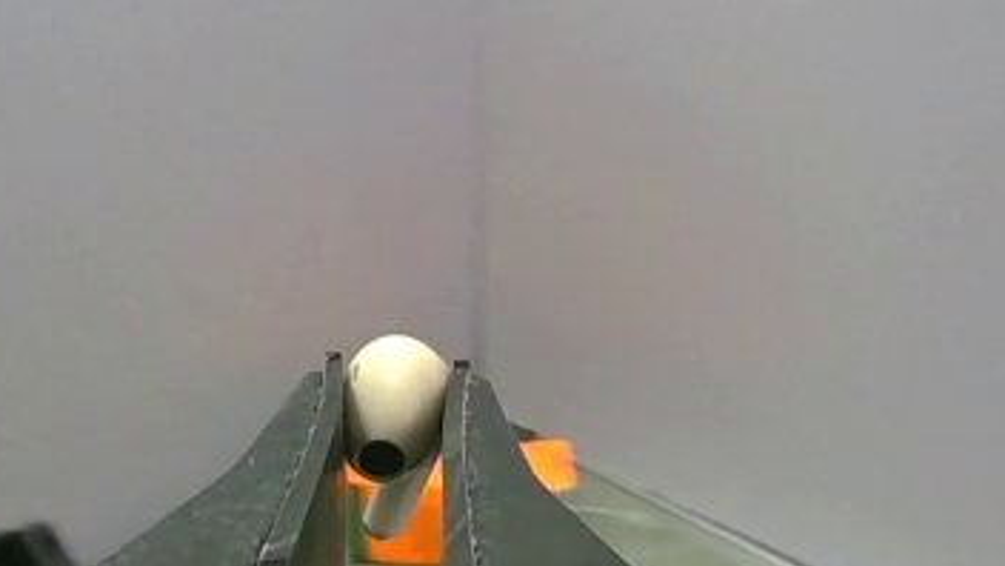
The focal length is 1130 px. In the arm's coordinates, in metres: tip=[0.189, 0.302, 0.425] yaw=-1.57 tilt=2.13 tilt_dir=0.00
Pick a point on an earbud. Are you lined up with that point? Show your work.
Earbud: at (395, 375)
Spot straight below the gripper: (399, 482)
Error right in the image ≈ 0.001 m
Error up in the image ≈ -0.010 m (as if seen from straight overhead; perspective puts the point's pixel above the landing spot)
Image right, in the arm's axes = (cos(yaw), sin(yaw)) = (cos(-1.57), sin(-1.57)) = (0.001, -1.000)
Image up, in the arm's axes = (-sin(yaw), cos(yaw)) = (1.000, 0.001)
Move = error right * image right + error up * image up = 0.001 * (0.001, -1.000) + (-0.010) * (1.000, 0.001) = (-0.010, -0.001) m
Target = tip + move = (0.189, 0.302) + (-0.010, -0.001) = (0.179, 0.301) m
Length of the move = sqrt((-0.010)^2 + (-0.001)^2) = 0.010 m
Lined up (within 0.02 m)? 0.010 < 0.02, so yes
